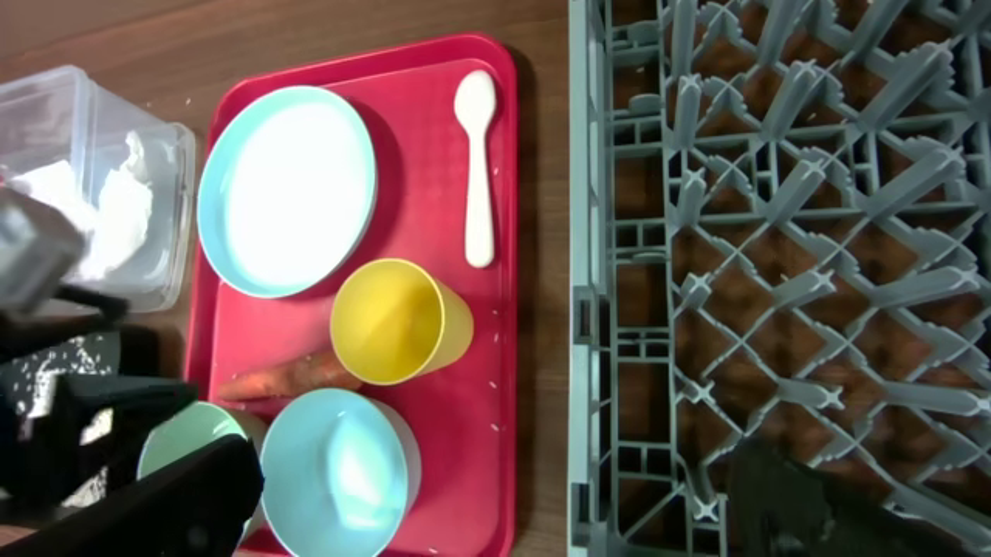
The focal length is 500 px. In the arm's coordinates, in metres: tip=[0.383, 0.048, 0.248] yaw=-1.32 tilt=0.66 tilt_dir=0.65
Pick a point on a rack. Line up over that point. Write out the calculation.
Rack: pixel (587, 186)
Spot straight below the gripper: (584, 402)
Gap right in the image ~ 0.005 m
Gap up in the image ~ 0.108 m
Image right, in the arm's axes = (cos(yaw), sin(yaw)) = (cos(-1.32), sin(-1.32)) = (0.248, -0.969)
Image up, in the arm's axes = (-sin(yaw), cos(yaw)) = (0.969, 0.248)
Move = gap right * image right + gap up * image up = 0.005 * (0.248, -0.969) + 0.108 * (0.969, 0.248) = (0.106, 0.022) m
Goal = tip + move = (0.383, 0.048) + (0.106, 0.022) = (0.489, 0.070) m
Distance to move = sqrt(0.106**2 + 0.022**2) = 0.108 m
Lined up before moving (within 0.02 m)? 0.108 >= 0.02, so no
